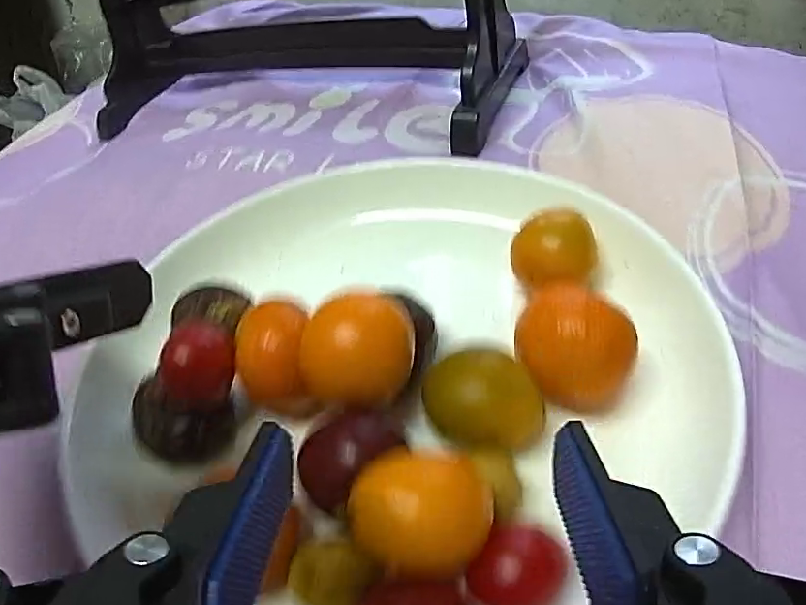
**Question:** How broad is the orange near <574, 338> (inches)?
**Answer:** Around 1.7 in across.

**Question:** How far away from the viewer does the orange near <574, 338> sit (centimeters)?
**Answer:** It's 19.6 cm away.

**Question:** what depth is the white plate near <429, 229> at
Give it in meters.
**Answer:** 0.292 m.

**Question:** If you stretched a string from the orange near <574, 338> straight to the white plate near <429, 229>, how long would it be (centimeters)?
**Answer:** Somewhere around 11.7 cm.

